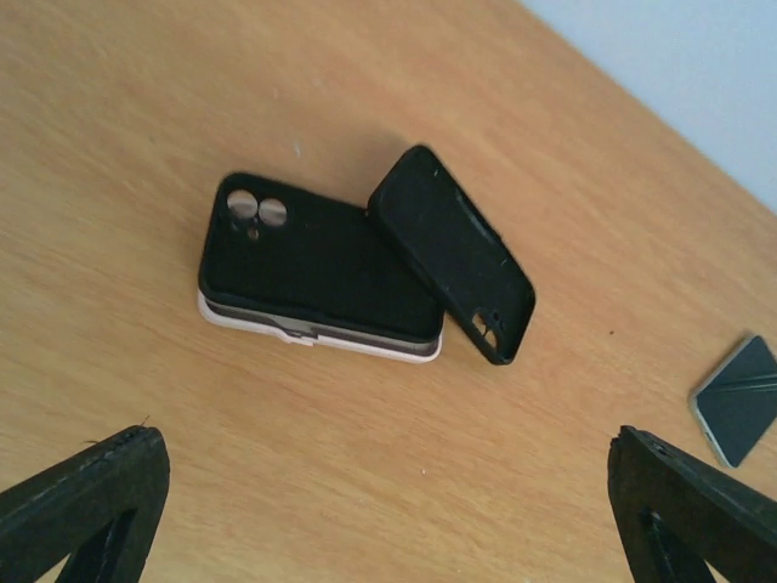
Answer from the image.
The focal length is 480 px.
Question: Work out how far the black phone case at pixel (421, 211) is from the camera's viewpoint. A rough figure will do.
Answer: about 304 mm

Question: Left of the end effector or right of it, where's the black phone case at pixel (421, 211)?
Answer: right

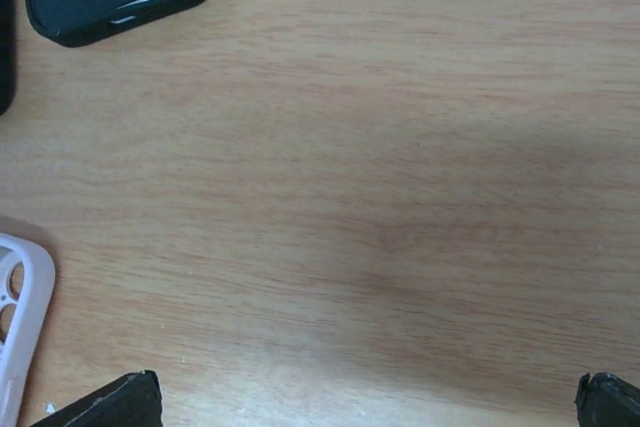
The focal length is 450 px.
Question: Work out how far the black case at pixel (81, 5) is from the camera's viewpoint. A rough figure will do.
Answer: about 166 mm

Question: Left of the end effector or right of it, where's the black case at pixel (81, 5)?
Answer: left

